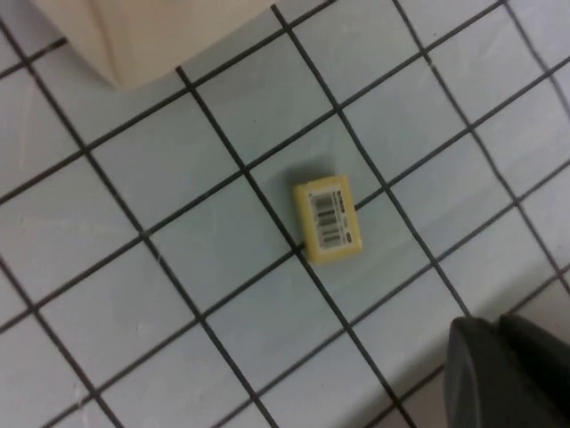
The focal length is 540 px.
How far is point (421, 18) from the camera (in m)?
0.256
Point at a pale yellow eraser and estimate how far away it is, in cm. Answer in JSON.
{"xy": [323, 201], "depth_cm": 23.9}
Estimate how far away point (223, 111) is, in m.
0.236
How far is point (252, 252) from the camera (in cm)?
23.6
